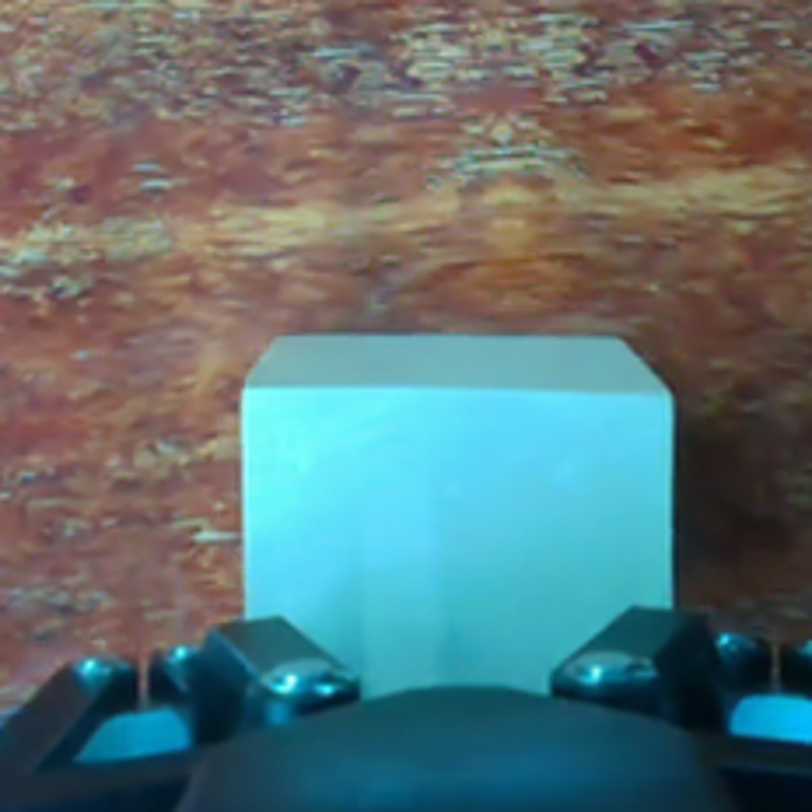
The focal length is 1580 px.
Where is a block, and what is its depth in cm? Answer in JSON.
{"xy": [456, 456], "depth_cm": 17.7}
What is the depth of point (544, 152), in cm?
27.1
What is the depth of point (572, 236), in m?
0.271
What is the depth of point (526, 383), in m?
0.184
